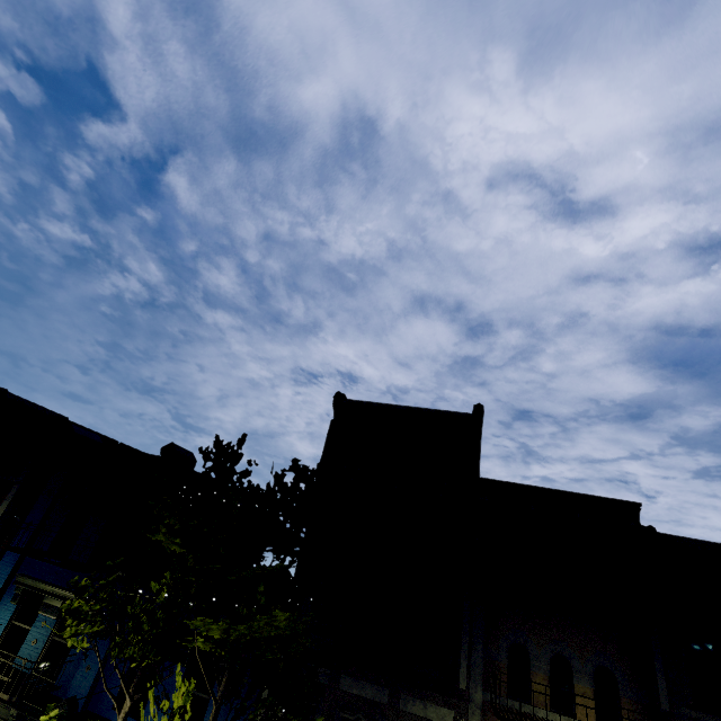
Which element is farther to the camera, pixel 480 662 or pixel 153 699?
pixel 480 662

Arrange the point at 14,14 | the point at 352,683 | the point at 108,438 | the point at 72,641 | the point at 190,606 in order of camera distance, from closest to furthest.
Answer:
the point at 190,606
the point at 72,641
the point at 352,683
the point at 108,438
the point at 14,14

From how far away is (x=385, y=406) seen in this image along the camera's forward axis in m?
13.3

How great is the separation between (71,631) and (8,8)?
127 m

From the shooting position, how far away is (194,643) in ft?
22.9

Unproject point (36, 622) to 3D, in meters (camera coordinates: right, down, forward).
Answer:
(-10.54, 8.52, 11.73)

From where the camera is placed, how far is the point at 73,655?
10.9 metres

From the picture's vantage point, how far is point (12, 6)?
3027 inches

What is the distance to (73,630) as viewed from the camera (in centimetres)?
581

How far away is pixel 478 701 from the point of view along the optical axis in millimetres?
8883

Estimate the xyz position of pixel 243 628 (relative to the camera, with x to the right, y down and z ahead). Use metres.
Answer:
(-2.21, 5.07, 6.83)

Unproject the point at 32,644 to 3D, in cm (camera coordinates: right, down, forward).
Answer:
(-1036, 898, 1138)

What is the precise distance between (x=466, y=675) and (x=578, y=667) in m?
2.75

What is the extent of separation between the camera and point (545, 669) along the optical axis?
905 cm

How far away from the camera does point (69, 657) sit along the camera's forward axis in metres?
11.0

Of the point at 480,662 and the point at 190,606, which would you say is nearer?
the point at 190,606

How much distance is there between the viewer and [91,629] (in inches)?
238

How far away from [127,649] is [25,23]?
12817cm

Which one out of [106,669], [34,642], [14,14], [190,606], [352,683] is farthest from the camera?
[14,14]

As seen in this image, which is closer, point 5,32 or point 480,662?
point 480,662

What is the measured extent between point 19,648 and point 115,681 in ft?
12.9

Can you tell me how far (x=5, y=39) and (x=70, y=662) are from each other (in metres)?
125

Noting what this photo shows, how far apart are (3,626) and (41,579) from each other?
152cm
